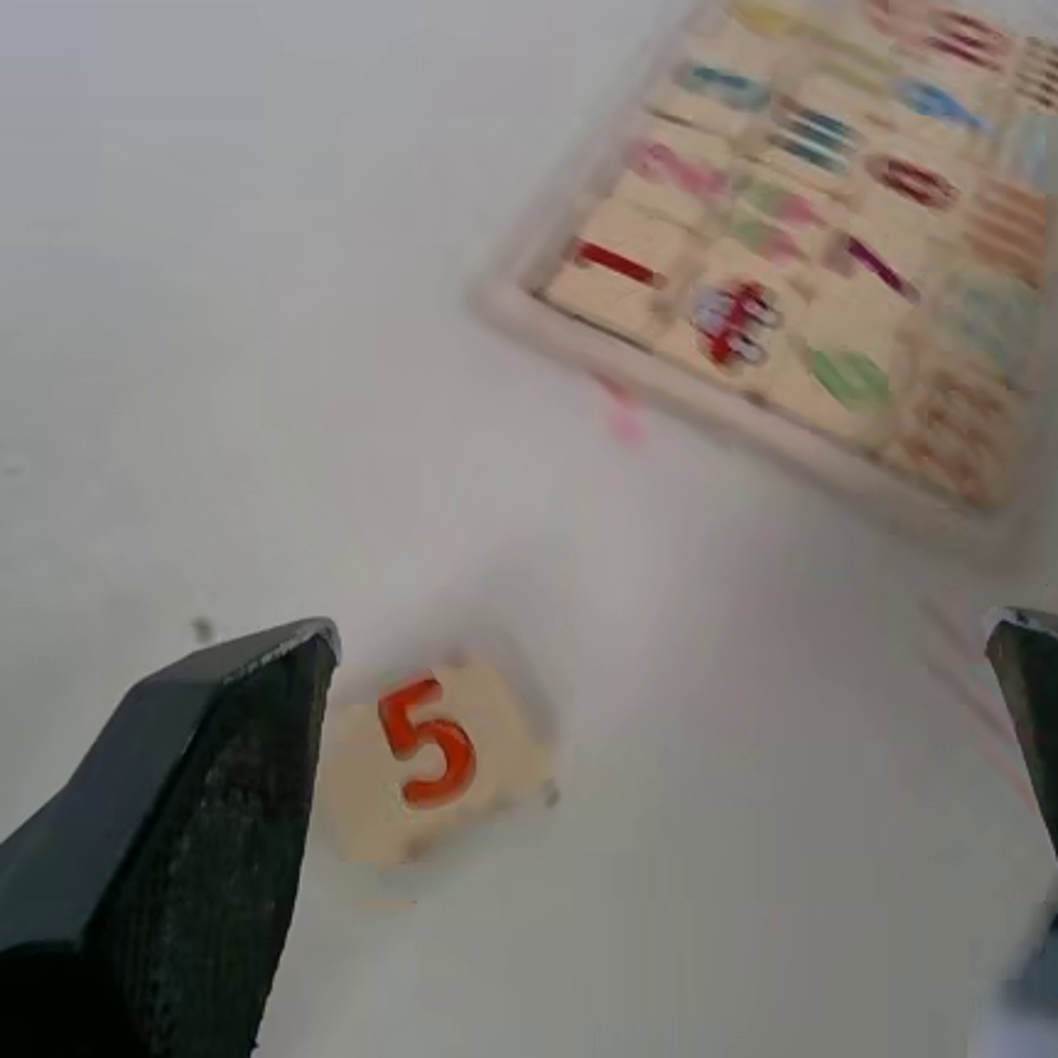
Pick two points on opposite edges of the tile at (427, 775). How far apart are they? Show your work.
True size: about 2.7 cm
Endpoints: (387, 690), (453, 830)
Apparent size = sqrt((453 - 387)^2 + (830 - 690)^2) = 155 px
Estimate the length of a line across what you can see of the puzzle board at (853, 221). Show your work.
True size: about 12.1 cm
Endpoints: (624, 108), (1046, 316)
Apparent size = sqrt((1046 - 624)^2 + (316 - 108)^2) = 470 px
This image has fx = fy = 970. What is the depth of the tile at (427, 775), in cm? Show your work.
Distance from the camera = focal length * true size / apparent size = 970 * 2.7 / 155 = 16.9 cm
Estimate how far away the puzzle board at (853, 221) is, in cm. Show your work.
Distance from the camera = focal length * true size / apparent size = 970 * 12.1 / 470 = 25.0 cm
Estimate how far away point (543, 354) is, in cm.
21.3
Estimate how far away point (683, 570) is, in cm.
19.5
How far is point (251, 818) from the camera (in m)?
0.078
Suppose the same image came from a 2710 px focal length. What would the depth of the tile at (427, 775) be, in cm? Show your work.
Distance from the camera = focal length * true size / apparent size = 2710 * 2.7 / 155 = 47.2 cm
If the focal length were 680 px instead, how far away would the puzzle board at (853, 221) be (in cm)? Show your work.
Distance from the camera = focal length * true size / apparent size = 680 * 12.1 / 470 = 17.5 cm
